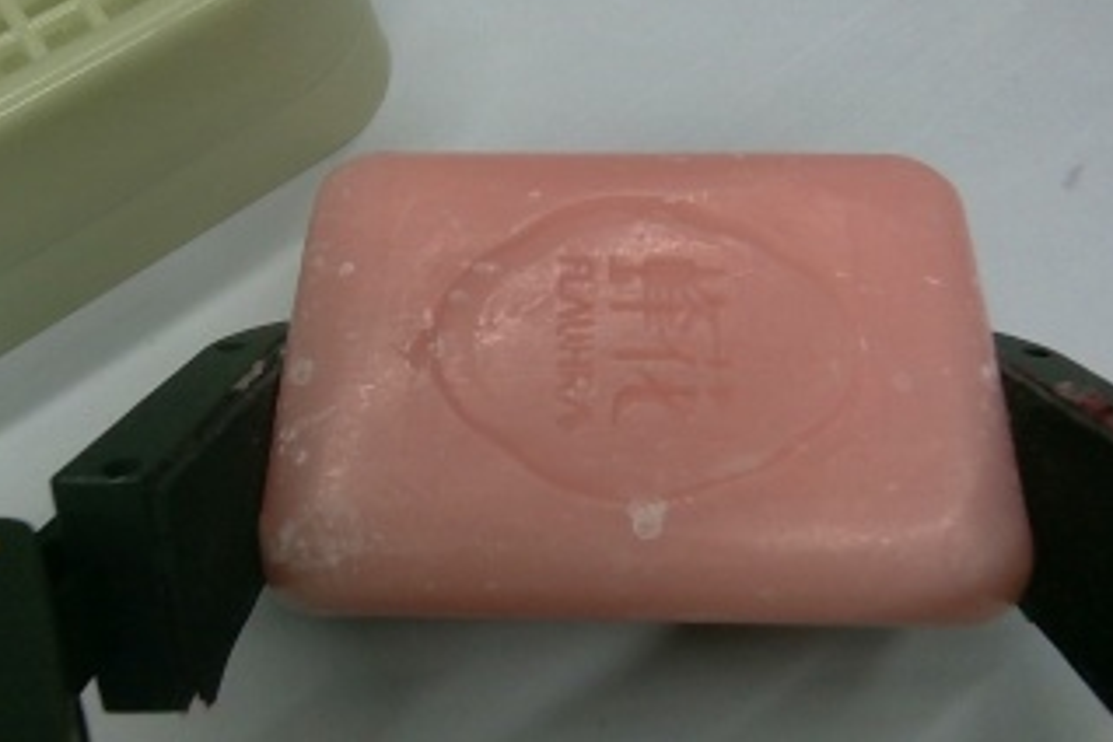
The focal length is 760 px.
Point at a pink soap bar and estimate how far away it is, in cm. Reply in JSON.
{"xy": [642, 411], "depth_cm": 7.2}
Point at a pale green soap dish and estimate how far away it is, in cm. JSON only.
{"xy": [85, 64], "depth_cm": 9.0}
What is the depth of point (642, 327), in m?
0.07
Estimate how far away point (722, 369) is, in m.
0.07
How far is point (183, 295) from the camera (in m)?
0.11
